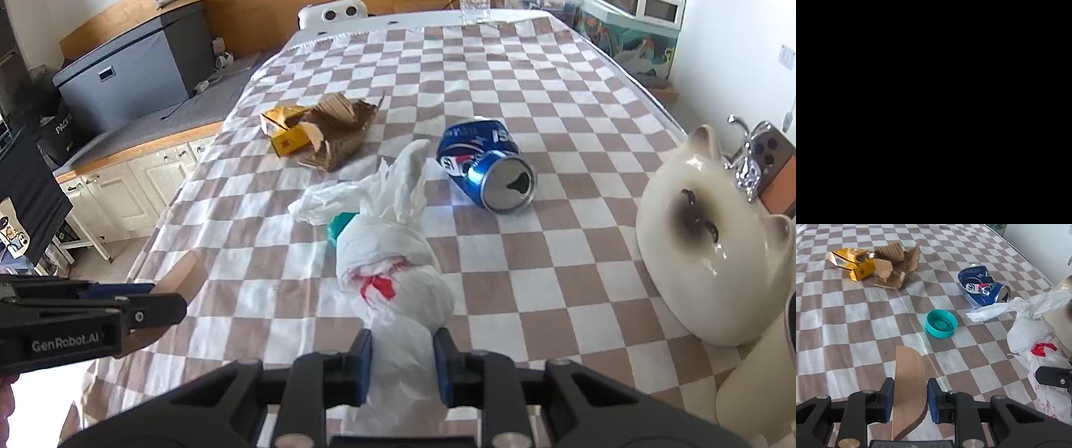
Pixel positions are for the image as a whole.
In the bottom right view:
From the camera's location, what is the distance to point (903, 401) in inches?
5.45

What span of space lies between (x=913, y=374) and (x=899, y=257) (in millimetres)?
308

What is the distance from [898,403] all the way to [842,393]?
126 mm

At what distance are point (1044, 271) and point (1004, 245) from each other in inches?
25.44

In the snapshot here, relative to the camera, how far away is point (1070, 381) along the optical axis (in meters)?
0.15

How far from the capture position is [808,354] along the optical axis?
24.7 centimetres

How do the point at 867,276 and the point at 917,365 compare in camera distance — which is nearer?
the point at 917,365

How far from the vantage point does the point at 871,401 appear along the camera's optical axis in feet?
0.32

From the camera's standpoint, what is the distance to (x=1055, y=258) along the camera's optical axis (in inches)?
40.25

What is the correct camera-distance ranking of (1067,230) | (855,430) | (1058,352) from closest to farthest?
(855,430) < (1058,352) < (1067,230)

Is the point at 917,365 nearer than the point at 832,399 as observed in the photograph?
Yes

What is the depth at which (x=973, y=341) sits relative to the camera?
1.090 ft

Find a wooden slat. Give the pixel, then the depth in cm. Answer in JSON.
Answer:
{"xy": [910, 382], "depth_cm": 14.9}

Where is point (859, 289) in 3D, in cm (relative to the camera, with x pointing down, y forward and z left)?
(-8.4, 35.2, 13.2)

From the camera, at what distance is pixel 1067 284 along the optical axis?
0.38m

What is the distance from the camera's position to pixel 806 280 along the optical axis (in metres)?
0.34

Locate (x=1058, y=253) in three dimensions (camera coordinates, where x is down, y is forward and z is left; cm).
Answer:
(-46.3, 98.9, -73.0)

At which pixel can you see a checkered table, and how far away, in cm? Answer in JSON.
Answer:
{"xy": [844, 309], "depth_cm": 31.4}

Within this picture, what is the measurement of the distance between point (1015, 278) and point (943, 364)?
1.154ft
